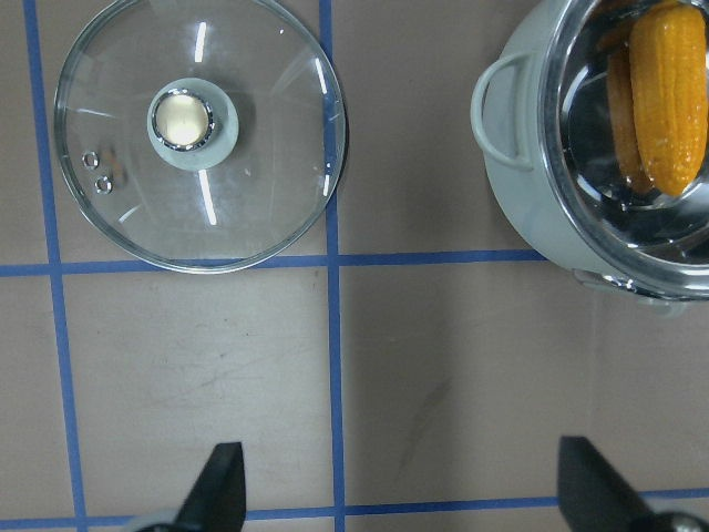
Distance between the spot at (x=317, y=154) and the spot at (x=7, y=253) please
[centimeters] Approx. 28.0 cm.
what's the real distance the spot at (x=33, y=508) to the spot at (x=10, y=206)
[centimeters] Approx. 27.7 cm.
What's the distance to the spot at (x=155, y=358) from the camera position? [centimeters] Approx. 45.6 cm.
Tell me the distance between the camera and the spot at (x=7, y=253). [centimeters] Approx. 43.8 cm.
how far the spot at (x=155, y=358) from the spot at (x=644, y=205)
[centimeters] Approx. 42.9 cm.
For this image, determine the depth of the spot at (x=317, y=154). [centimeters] Approx. 43.7 cm.
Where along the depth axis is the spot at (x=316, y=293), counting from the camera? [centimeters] Approx. 45.4 cm.
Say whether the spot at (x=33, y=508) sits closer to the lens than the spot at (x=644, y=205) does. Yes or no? No.
